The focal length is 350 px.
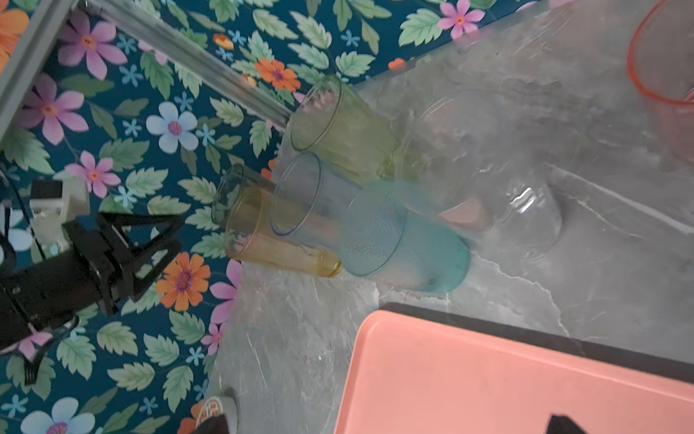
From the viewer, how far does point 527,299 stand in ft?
0.935

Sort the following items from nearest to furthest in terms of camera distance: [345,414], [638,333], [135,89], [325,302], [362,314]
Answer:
[638,333] → [345,414] → [362,314] → [325,302] → [135,89]

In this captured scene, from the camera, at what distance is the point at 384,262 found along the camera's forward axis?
0.265 meters

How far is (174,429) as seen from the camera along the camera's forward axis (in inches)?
27.63

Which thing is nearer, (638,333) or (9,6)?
(638,333)

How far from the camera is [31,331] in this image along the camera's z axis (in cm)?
35.3

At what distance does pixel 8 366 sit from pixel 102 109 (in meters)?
0.398

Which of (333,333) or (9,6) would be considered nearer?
(333,333)

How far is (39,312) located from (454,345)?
0.385m

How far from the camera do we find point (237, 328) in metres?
0.652

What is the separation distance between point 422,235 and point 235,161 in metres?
0.613

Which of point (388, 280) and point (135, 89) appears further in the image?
point (135, 89)

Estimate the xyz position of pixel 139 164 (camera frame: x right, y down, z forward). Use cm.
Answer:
(-37.1, -8.9, 69.0)

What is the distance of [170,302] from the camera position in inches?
27.90

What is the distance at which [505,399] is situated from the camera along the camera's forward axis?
0.880 feet

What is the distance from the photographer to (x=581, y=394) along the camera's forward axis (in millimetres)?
231

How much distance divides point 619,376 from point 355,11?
20.00 inches

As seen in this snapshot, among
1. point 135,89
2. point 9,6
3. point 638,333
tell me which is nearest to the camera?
point 638,333

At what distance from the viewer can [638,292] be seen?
228 millimetres

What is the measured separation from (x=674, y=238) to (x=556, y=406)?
13.9cm

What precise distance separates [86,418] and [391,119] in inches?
26.68

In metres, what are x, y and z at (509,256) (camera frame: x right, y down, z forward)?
(0.151, 0.034, 0.311)

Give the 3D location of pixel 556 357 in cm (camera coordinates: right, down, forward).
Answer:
(15.9, 9.9, 24.7)
